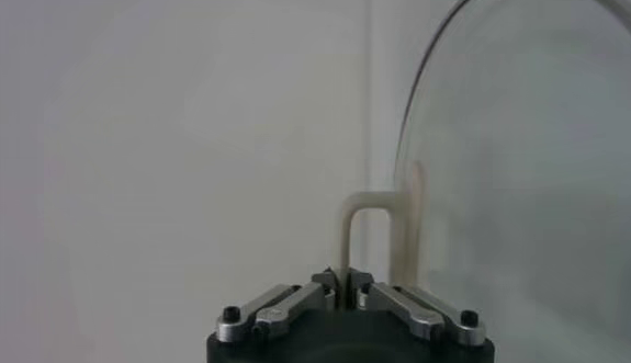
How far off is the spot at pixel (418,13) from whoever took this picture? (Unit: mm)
355 mm
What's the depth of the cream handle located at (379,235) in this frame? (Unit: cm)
50.4 cm
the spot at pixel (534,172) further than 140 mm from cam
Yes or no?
yes
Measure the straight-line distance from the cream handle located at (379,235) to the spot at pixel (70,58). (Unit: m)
0.494 m
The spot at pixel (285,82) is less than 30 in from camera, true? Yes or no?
yes
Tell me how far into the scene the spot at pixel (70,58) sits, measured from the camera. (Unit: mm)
509 mm
